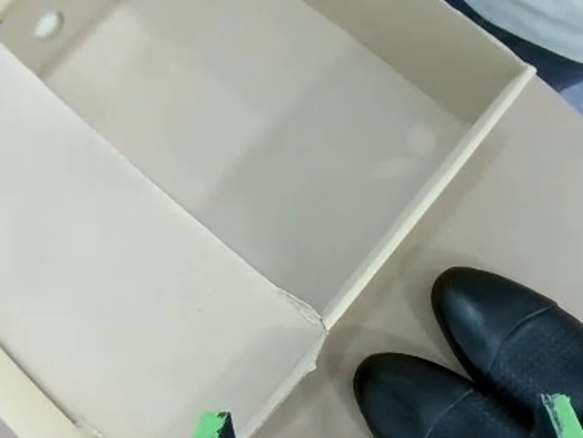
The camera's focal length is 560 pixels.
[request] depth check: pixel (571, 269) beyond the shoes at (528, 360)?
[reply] Yes.
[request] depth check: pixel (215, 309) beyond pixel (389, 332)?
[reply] No.
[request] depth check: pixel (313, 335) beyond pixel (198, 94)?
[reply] No.
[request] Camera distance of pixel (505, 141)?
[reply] 44 cm.
